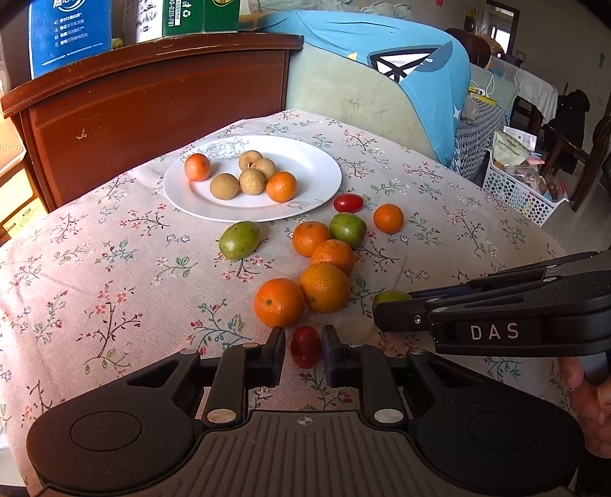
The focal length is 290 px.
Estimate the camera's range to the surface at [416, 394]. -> Its depth is about 8.0 centimetres.
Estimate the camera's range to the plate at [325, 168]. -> Its depth is about 32.7 centimetres.
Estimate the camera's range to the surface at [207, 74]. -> Its depth is about 33.8 centimetres.
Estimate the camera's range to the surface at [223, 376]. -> Its depth is about 8.0 centimetres.
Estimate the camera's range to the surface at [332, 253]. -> Its depth is about 20.3 centimetres.
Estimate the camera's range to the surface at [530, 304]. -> Its depth is about 7.3 centimetres.
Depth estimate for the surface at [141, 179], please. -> I'd say 30.6 centimetres.
